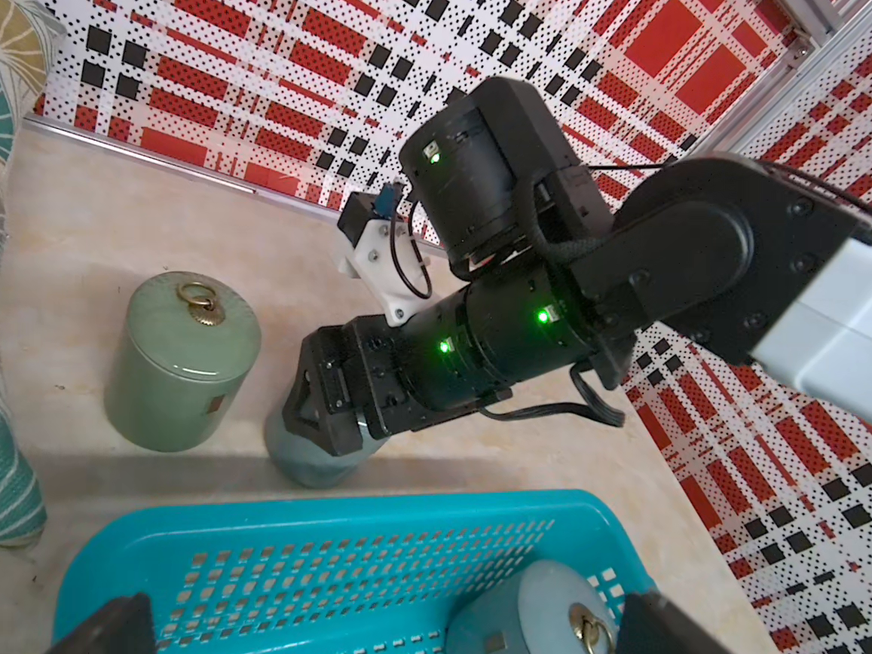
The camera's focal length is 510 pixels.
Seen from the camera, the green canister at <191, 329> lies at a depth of 30 centimetres.
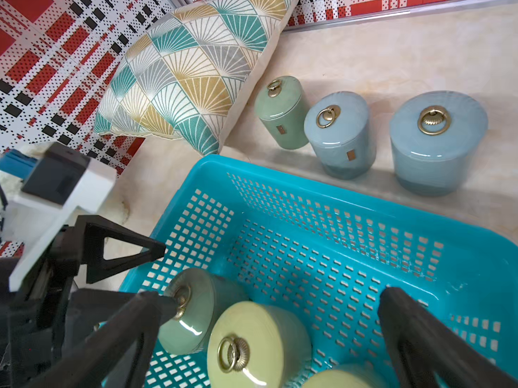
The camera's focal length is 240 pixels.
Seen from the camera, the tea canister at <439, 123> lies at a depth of 23 centimetres.
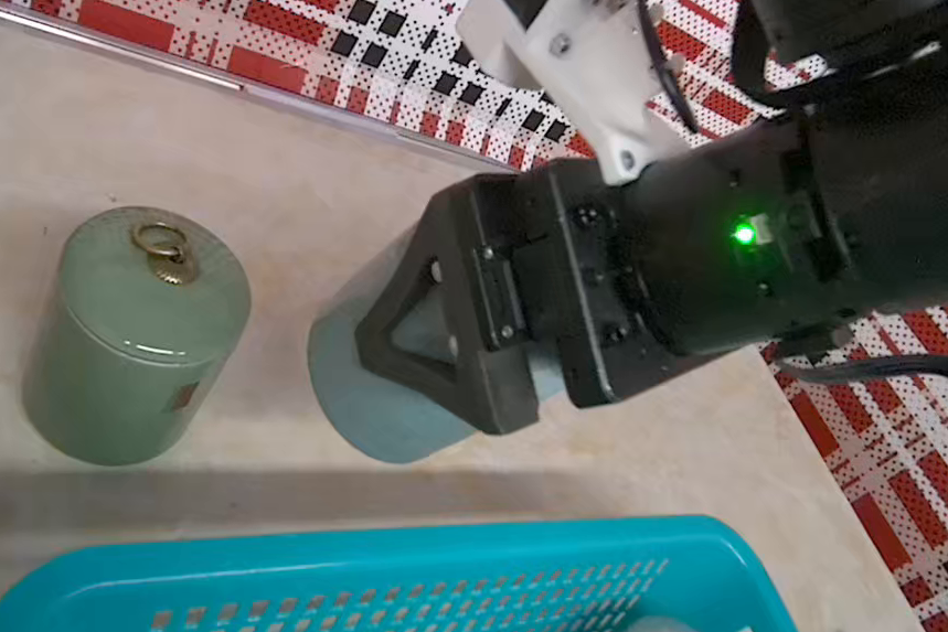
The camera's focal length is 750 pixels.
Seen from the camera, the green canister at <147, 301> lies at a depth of 31 centimetres.
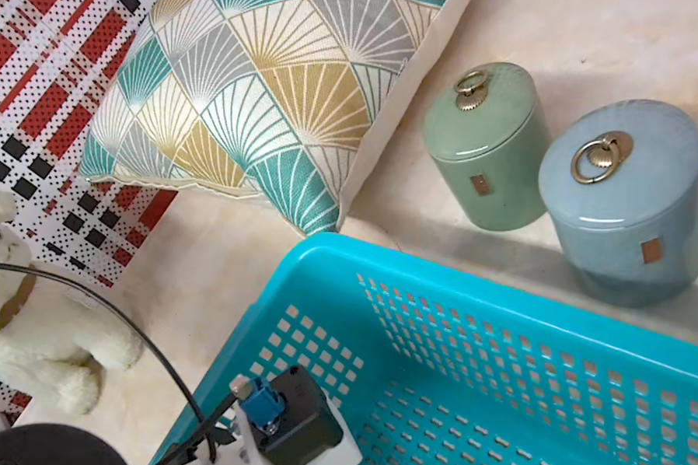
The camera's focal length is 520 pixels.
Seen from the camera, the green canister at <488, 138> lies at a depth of 34 centimetres.
